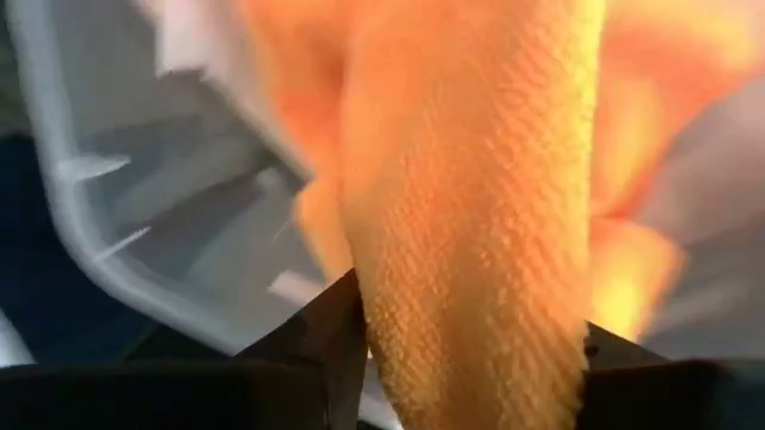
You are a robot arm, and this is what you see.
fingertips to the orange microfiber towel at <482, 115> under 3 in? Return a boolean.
True
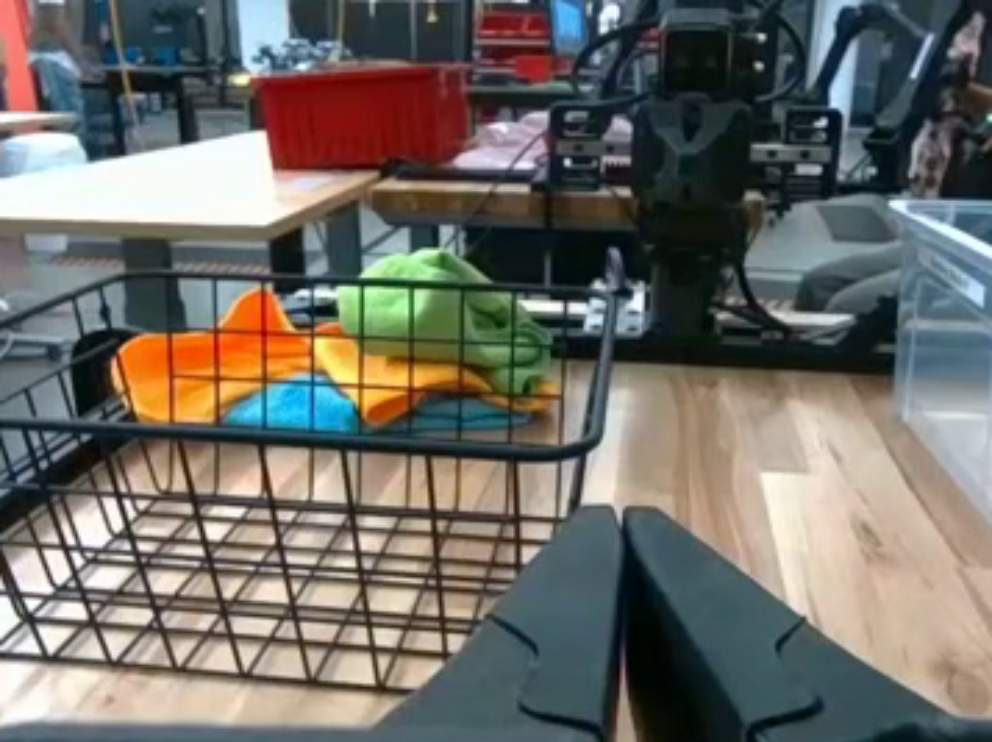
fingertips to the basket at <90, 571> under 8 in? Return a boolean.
False
